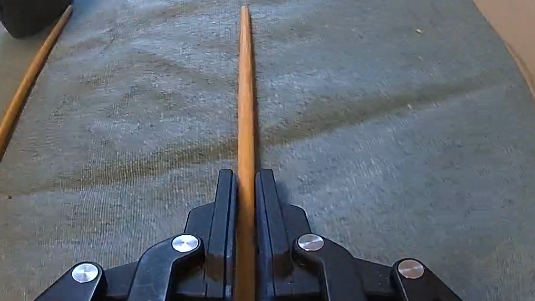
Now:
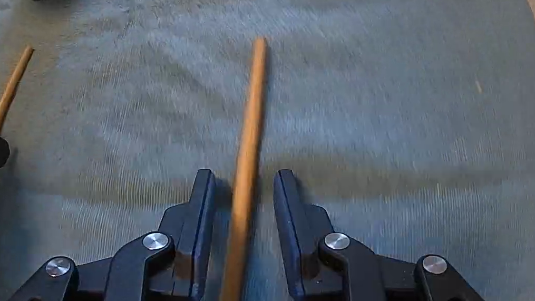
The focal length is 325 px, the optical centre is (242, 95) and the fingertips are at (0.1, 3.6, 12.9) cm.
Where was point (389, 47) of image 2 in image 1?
[338, 18]
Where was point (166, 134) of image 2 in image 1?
[158, 112]
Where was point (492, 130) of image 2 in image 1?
[440, 55]
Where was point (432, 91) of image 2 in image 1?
[381, 42]
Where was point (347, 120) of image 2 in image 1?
[316, 72]
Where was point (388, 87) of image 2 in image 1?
[344, 44]
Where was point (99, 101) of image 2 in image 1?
[92, 100]
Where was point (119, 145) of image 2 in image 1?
[114, 130]
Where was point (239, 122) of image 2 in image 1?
[225, 89]
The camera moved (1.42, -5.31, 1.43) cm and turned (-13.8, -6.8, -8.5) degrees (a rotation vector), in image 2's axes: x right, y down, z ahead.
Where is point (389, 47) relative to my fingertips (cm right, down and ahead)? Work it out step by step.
In image 1: (338, 18)
Lens distortion: noticeable, but triangulation still works here
With the camera's turn undone = (338, 18) rotated by (13.8, 6.8, 8.5) degrees = (411, -56)
Shift in y = -56 - 47 = -103 px
Pixels from centre = -56 - 95 = -151 px
Depth = (focal length × move down - pixels from centre × move ahead) / shift = (325 × (-5.31) - (-151) × 1.43) / (-103) = (-1725.75 - (-215.93)) / (-103) = -1509.82 / (-103) = 14.7 cm
Right of the camera ≈ 7.3 cm
Down from the camera ≈ -2.4 cm
Offset = (right, down, depth) - fingertips = (7.3, -2.4, 14.7) - (0.1, 3.6, 12.9) = (7.2, -6.0, 1.8) cm
Between the fingers? no
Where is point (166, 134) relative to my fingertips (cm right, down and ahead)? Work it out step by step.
In image 1: (158, 112)
Lens distortion: small
With the camera's turn undone = (158, 112) rotated by (13.8, 6.8, 8.5) degrees = (201, 24)
Shift in y = 24 - 134 = -110 px
Pixels from centre = 24 - 95 = -71 px
Depth = (focal length × move down - pixels from centre × move ahead) / shift = (325 × (-5.31) - (-71) × 1.43) / (-110) = (-1725.75 - (-101.53)) / (-110) = -1624.22 / (-110) = 14.8 cm
Right of the camera = (x - centre x) × depth / focal length = (166 - 242) × 14.8 / 325 = -3.5 cm
Down from the camera = (y - centre y) × depth / focal length = (134 - 95) × 14.8 / 325 = 1.8 cm
Offset = (right, down, depth) - fingertips = (-3.5, 1.8, 14.8) - (0.1, 3.6, 12.9) = (-3.6, -1.8, 1.9) cm
Between the fingers? no
